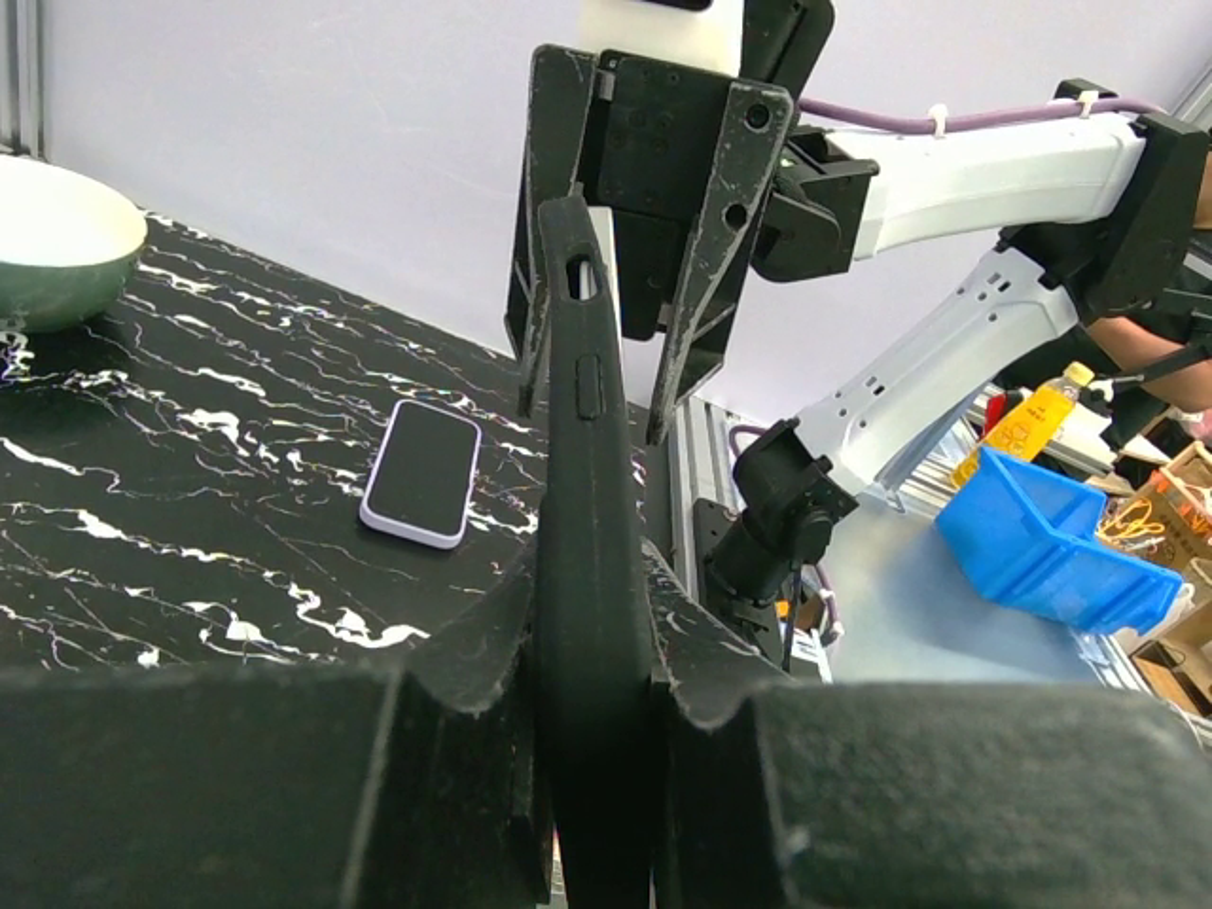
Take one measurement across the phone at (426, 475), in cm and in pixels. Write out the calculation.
True span ~ 7.4 cm
Edges: (377, 459), (471, 490)
Apparent span = sqrt((471 - 377)**2 + (490 - 459)**2) = 99 px
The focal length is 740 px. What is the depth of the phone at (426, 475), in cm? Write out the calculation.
Distance from the camera = focal length * true span / apparent span = 740 * 7.4 / 99 = 55.3 cm
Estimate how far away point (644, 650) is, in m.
0.079
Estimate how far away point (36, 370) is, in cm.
50.1
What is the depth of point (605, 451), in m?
0.101
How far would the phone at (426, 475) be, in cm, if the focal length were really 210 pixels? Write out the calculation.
Distance from the camera = focal length * true span / apparent span = 210 * 7.4 / 99 = 15.7 cm
